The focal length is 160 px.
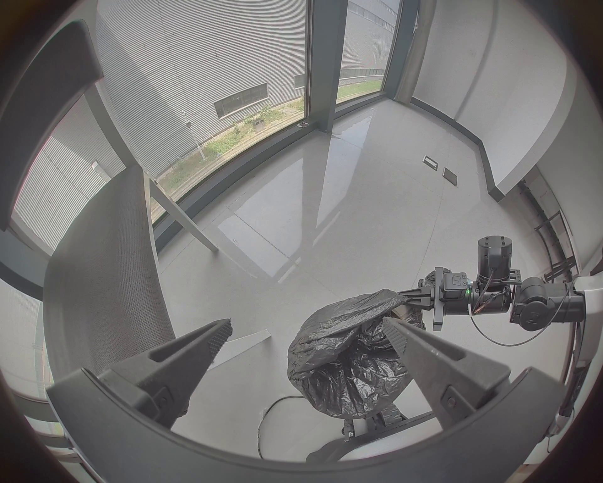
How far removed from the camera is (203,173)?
0.64 metres

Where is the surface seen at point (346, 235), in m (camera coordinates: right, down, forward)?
(0.177, -0.028, 0.619)

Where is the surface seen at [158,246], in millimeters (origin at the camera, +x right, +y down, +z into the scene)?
(-589, 16, 538)

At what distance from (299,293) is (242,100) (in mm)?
834

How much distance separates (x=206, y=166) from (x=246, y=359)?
0.78 meters

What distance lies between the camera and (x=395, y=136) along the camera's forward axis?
3.200 feet

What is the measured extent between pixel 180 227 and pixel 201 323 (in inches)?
15.87

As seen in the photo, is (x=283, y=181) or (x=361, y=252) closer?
(x=361, y=252)

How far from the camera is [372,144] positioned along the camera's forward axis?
0.90 meters

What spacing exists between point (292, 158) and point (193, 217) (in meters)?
0.57

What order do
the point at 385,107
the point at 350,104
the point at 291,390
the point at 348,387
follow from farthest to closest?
the point at 385,107 > the point at 350,104 > the point at 291,390 > the point at 348,387

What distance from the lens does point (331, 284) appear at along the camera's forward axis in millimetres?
539

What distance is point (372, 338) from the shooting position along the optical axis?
10.68 inches

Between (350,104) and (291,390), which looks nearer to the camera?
(291,390)

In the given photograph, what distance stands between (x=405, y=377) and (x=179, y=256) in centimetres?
79.7

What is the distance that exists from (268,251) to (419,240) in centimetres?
63.6

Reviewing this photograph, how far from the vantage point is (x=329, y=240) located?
0.61m

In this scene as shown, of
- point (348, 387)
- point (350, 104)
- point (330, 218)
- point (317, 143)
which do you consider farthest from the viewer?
point (350, 104)

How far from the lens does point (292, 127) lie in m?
0.84

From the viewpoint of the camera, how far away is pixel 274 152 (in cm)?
78.9

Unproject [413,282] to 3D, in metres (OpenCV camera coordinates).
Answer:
(0.431, 0.154, 0.539)

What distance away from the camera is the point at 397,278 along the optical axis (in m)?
0.55

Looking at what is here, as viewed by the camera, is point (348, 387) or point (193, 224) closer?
point (348, 387)
